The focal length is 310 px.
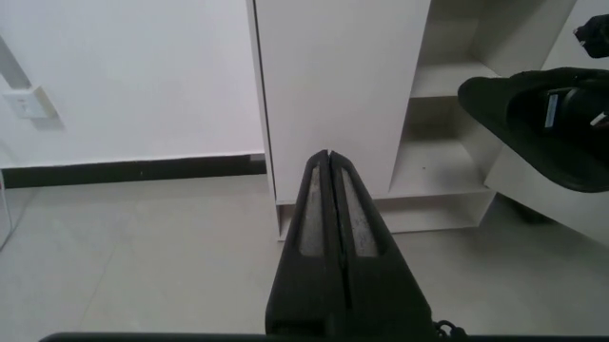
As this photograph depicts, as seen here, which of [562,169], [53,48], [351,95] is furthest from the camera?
[53,48]

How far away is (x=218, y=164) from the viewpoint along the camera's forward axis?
0.670 m

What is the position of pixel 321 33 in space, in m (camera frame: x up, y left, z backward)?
(0.155, -0.021, -0.336)

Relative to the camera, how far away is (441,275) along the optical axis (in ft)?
1.765

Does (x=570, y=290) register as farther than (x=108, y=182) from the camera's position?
No

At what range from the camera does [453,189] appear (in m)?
0.529

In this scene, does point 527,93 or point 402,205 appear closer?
point 527,93

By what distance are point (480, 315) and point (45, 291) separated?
0.715 meters

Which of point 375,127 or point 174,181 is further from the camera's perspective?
point 174,181

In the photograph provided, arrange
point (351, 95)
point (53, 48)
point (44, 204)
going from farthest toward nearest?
point (44, 204) → point (53, 48) → point (351, 95)

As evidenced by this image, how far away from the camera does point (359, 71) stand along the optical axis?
0.369 m

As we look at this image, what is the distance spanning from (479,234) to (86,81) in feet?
2.572

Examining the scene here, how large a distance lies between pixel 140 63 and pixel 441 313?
656mm

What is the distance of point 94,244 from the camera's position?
57.3cm

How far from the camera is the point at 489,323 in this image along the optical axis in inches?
18.93

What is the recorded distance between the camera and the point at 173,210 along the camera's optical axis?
62.8 cm

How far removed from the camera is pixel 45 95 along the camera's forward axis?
1.815 ft

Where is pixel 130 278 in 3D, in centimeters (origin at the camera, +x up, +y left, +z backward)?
(-17.7, 29.2, -52.7)

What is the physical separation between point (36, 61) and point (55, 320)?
42.9cm

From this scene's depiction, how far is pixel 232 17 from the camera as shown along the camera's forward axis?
0.501 metres

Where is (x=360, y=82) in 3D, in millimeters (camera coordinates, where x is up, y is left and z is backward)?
(114, -72, -378)

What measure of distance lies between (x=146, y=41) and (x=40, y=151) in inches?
13.33

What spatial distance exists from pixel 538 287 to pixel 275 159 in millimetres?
501
